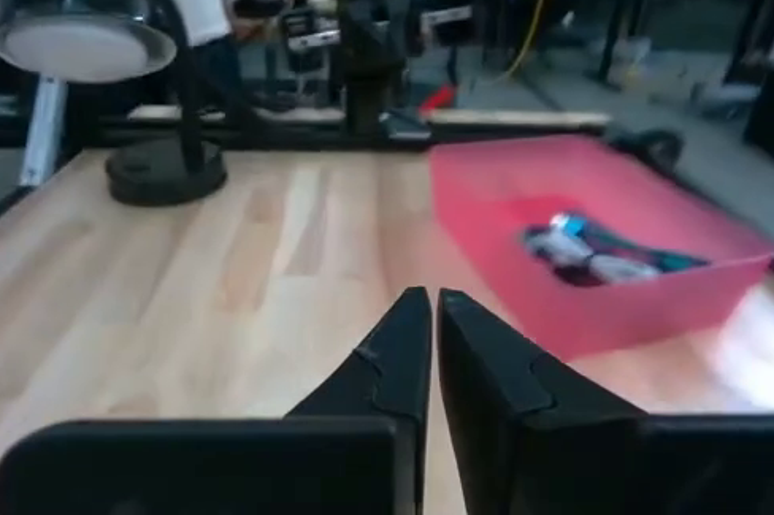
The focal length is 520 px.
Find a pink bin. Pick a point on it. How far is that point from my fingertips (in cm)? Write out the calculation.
Where the fingertips would meet: pixel (445, 319), depth ~ 10.9 cm
Pink bin: pixel (508, 183), depth ~ 57.4 cm
Forward = object depth - fingertip depth = 57.4 - 10.9 = 46.5 cm
Right of the fingertips ~ 11.5 cm
Down from the fingertips ~ -7.1 cm
Total distance = sqrt(forward**2 + right**2 + down**2) = sqrt(46.5**2 + 11.5**2 + (-7.1)**2) = 48.4 cm
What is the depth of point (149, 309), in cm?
39.1
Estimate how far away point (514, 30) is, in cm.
478.4
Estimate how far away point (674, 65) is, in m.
4.674
